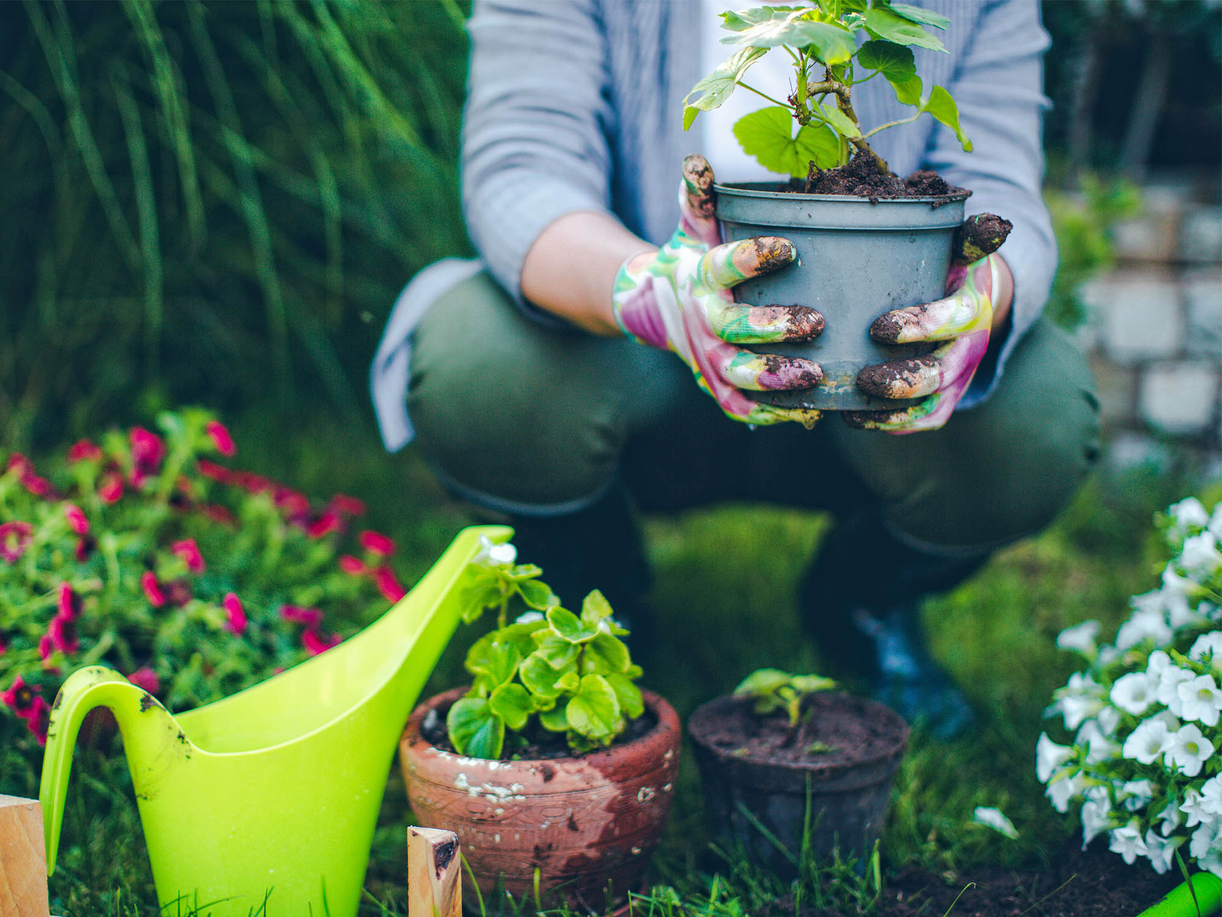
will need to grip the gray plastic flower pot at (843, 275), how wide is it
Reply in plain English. Measured across, the gray plastic flower pot at (843, 275) comes to 5.0 inches.
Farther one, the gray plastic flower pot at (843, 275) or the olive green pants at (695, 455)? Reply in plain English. Between the gray plastic flower pot at (843, 275) and the olive green pants at (695, 455), the object deeper in the scene is the olive green pants.
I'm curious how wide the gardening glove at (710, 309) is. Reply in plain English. Edge to edge, the gardening glove at (710, 309) spans 4.1 inches.
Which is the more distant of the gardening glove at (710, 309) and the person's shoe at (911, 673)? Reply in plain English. Comparing the gardening glove at (710, 309) with the person's shoe at (911, 673), the object at greater depth is the person's shoe.
